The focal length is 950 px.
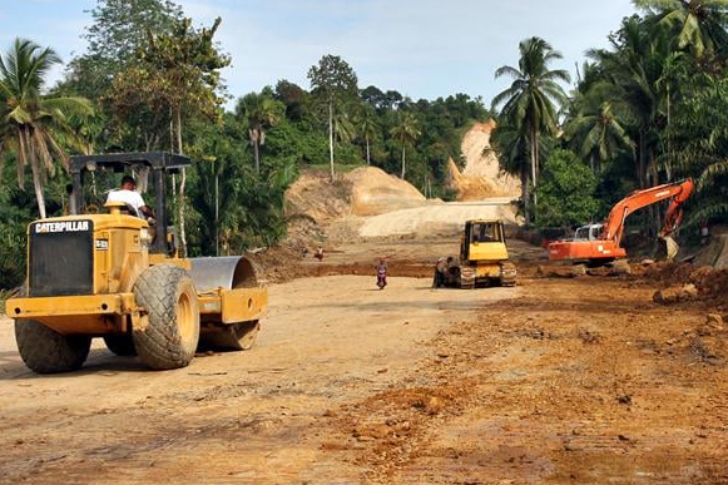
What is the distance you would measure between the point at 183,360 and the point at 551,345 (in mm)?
5502

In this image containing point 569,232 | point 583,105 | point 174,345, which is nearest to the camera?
point 174,345

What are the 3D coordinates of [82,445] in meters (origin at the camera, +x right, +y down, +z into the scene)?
(-2.39, 1.72, 8.02)

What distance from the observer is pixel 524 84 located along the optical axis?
62.8 meters

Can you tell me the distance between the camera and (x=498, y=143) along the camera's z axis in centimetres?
7303

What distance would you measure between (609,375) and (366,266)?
34457 mm

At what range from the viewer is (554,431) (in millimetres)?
7961

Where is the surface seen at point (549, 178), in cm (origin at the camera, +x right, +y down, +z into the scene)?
(1102, -380, 5636)

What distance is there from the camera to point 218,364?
13.3m

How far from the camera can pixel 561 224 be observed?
183 feet

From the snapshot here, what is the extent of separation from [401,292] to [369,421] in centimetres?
2022

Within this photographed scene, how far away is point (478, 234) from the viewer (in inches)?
1139

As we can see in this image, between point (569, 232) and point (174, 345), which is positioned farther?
point (569, 232)

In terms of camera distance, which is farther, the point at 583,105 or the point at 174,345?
the point at 583,105

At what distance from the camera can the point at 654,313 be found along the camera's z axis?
62.3 ft

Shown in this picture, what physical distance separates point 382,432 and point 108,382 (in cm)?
502

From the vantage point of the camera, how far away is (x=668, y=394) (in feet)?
31.9

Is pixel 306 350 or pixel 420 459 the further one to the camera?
pixel 306 350

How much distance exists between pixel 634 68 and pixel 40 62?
89.2 ft

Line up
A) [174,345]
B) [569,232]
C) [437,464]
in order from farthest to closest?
[569,232]
[174,345]
[437,464]

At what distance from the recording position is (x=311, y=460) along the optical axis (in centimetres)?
719

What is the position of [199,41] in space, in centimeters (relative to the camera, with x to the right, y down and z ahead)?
(-689, -841, 3980)

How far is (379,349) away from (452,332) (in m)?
2.65
